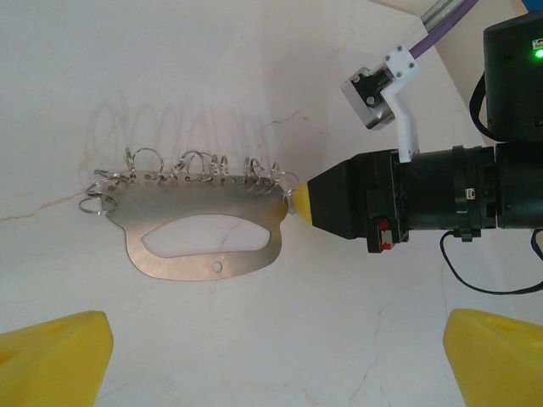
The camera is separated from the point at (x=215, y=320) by 23 cm.
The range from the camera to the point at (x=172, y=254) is 23 cm.
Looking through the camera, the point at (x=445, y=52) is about 67 cm away.
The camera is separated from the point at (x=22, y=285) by 19 cm.
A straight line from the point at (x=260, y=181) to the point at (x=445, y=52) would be 60 cm long.
